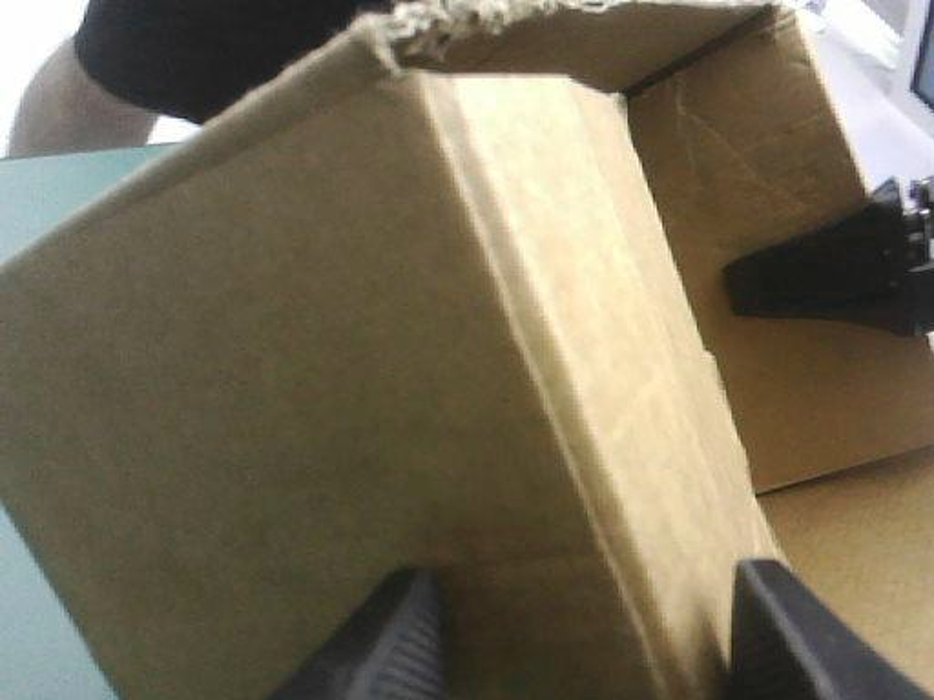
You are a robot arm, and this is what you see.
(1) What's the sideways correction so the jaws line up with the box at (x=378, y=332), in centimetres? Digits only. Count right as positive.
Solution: -2.5
